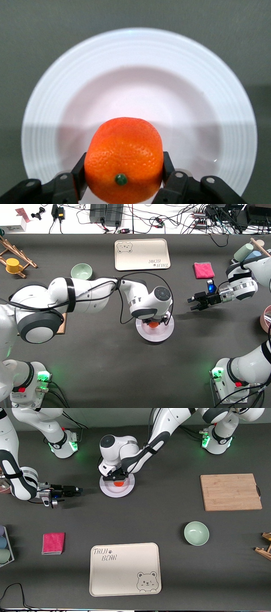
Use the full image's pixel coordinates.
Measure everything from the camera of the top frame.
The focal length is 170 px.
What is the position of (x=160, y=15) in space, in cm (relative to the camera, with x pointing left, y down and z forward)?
(-2.5, -8.6, 16.6)

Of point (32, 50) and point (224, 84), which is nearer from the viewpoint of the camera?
point (224, 84)

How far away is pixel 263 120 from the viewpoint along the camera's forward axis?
18.0 cm

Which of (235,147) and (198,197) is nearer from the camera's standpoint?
(198,197)

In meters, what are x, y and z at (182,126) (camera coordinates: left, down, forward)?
(-0.051, 0.026, 0.178)

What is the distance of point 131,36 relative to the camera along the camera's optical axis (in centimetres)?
14.7

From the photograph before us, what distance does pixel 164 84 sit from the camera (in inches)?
6.57

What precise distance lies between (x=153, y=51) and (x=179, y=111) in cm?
6.8

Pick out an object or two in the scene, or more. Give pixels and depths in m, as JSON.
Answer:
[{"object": "orange", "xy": [124, 159], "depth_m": 0.118}, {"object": "plate", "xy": [140, 54], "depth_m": 0.152}]

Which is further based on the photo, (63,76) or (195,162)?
(195,162)

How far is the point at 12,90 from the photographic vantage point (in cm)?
17.9

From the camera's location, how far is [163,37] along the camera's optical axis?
14.7 cm

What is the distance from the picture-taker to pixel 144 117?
0.587ft

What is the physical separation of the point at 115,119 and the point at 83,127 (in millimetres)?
46

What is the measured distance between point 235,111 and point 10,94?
0.232 metres

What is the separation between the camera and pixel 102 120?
179 millimetres

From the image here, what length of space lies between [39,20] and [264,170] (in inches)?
11.60

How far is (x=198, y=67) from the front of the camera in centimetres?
15.2
